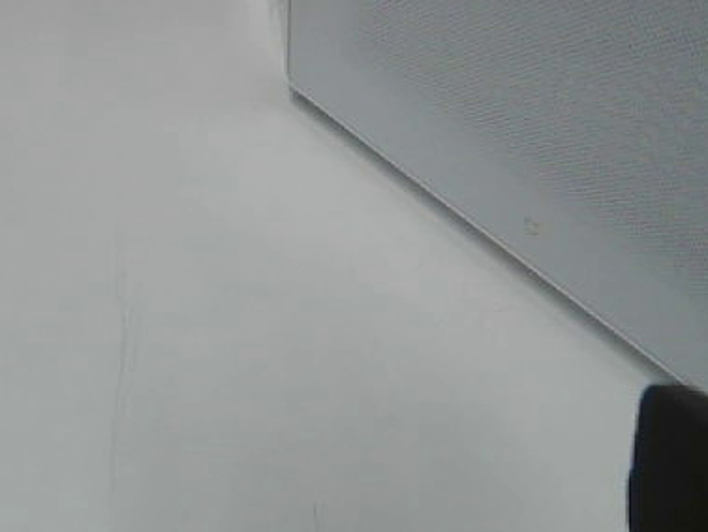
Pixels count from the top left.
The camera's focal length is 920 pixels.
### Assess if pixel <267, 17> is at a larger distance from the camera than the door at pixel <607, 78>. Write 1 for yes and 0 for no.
1

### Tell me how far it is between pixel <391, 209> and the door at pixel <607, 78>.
About 15.3 centimeters

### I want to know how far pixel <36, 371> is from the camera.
About 41.7 centimeters

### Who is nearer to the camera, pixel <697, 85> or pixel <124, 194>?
Pixel <697, 85>

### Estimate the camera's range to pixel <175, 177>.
About 50.0 centimeters

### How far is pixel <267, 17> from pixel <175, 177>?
About 15.4 centimeters

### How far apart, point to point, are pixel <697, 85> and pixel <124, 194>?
About 28.7 centimeters

